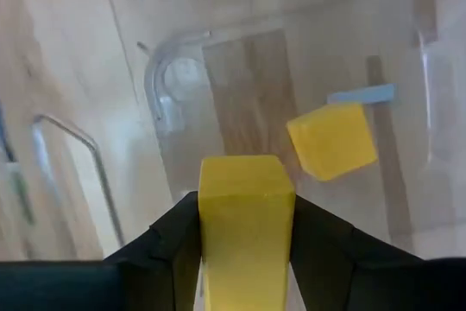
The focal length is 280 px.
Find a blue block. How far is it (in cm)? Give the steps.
Position in the image: (380, 93)
Opposite edges: (327, 100), (394, 92)
Span in the image = √((394 - 327)² + (100 - 92)²) = 67 px
True span ≈ 4.2 cm
Distance = focal length × true span / span in the image = 280 × 4.2 / 67 = 17.6 cm
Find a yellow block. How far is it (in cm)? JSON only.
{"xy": [246, 193], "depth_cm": 8.7}
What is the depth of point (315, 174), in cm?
13.9
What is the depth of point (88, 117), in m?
0.159
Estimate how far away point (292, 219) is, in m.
0.086
